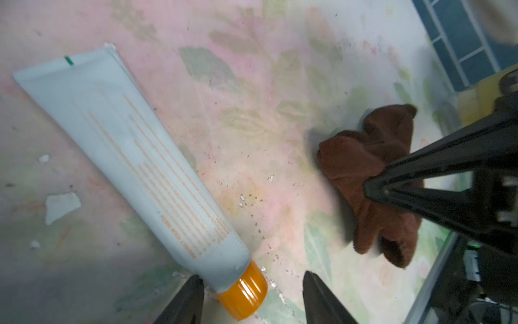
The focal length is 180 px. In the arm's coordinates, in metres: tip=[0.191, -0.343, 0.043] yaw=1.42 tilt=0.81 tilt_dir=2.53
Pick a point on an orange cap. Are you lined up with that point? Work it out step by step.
Orange cap: pixel (243, 291)
Going straight down, the gripper lands at: (245, 268)
Offset right in the picture ≈ -0.002 m
Offset up in the picture ≈ -0.010 m
Picture right, in the arm's axes = (cos(yaw), sin(yaw)) = (cos(1.42), sin(1.42)) = (0.150, 0.989)
Picture up, in the arm's axes = (-sin(yaw), cos(yaw)) = (-0.989, 0.150)
Move = offset right × picture right + offset up × picture up = -0.002 × (0.150, 0.989) + (-0.010) × (-0.989, 0.150) = (0.010, -0.003) m
Goal = tip + move = (0.191, -0.343) + (0.010, -0.003) = (0.201, -0.346) m
Distance to move = √(0.010² + (-0.003)²) = 0.010 m
Lined up (within 0.02 m)? 0.010 < 0.02, so yes
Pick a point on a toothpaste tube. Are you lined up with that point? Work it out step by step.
Toothpaste tube: pixel (135, 168)
Going straight down, the gripper lands at: (245, 268)
Offset right in the picture ≈ -0.062 m
Offset up in the picture ≈ 0.051 m
Picture right, in the arm's axes = (cos(yaw), sin(yaw)) = (cos(1.42), sin(1.42)) = (0.150, 0.989)
Picture up, in the arm's axes = (-sin(yaw), cos(yaw)) = (-0.989, 0.150)
Move = offset right × picture right + offset up × picture up = -0.062 × (0.150, 0.989) + 0.051 × (-0.989, 0.150) = (-0.060, -0.054) m
Goal = tip + move = (0.191, -0.343) + (-0.060, -0.054) = (0.131, -0.397) m
Distance to move = √((-0.060)² + (-0.054)²) = 0.081 m
Lined up (within 0.02 m)? 0.081 ≥ 0.02, so no
